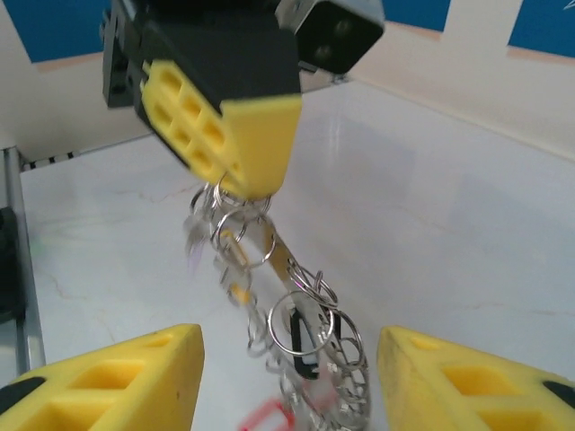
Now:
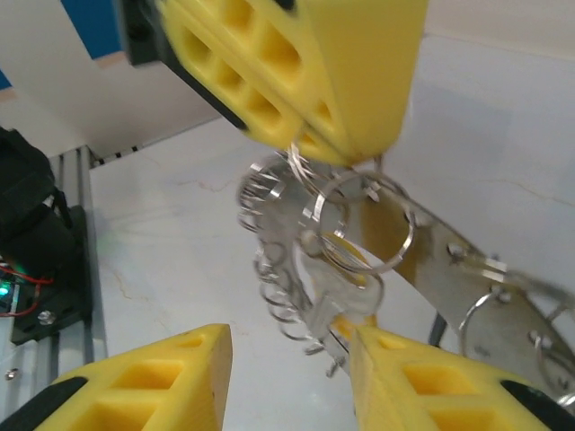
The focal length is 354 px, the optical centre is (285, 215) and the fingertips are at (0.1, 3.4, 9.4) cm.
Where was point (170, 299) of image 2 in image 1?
[108, 298]
